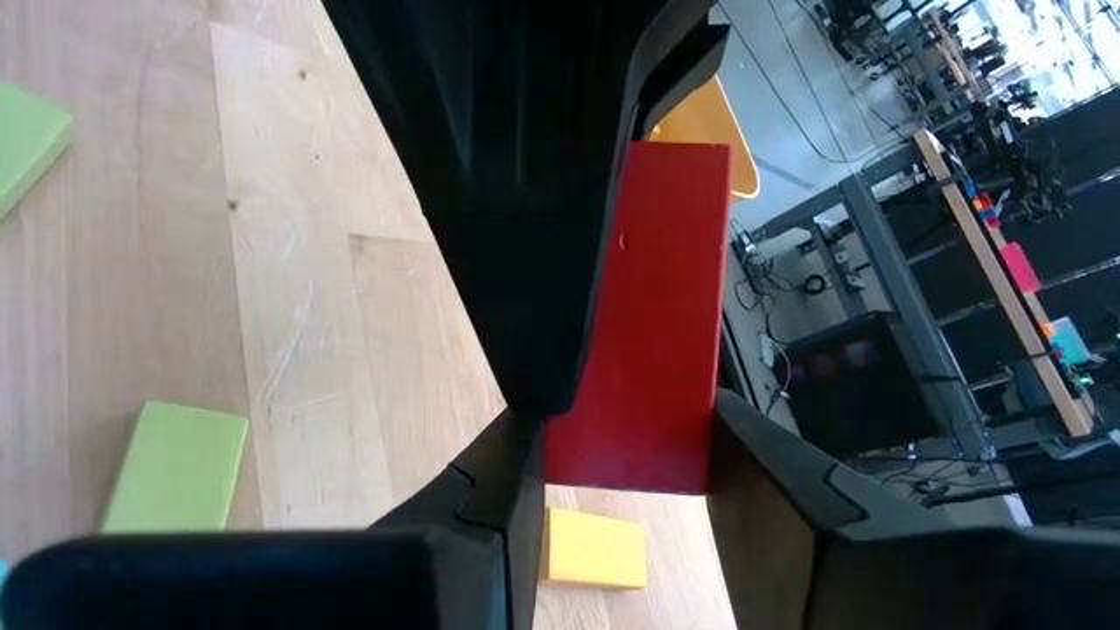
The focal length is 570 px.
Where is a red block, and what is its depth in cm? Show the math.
Position in the image: (632, 436)
Endpoints: (624, 489), (653, 144)
Size in the image = √((653 − 624)² + (489 − 144)²) = 346 px
True size ≈ 6.1 cm
Depth = focal length × true size ÷ size in the image = 570 × 6.1 ÷ 346 = 10.0 cm
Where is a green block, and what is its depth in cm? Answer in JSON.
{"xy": [172, 492], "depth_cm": 15.9}
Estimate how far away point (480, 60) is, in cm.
7.5
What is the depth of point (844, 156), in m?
3.740
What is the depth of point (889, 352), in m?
2.123
